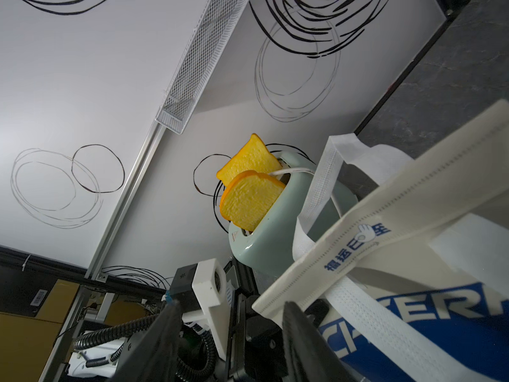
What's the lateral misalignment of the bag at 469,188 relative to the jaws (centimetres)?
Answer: 12.7 cm to the right.
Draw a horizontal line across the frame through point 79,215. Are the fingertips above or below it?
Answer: Below.
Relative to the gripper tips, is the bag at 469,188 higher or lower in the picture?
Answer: Higher.
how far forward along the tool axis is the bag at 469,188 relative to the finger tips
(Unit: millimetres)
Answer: Approx. 41 mm.
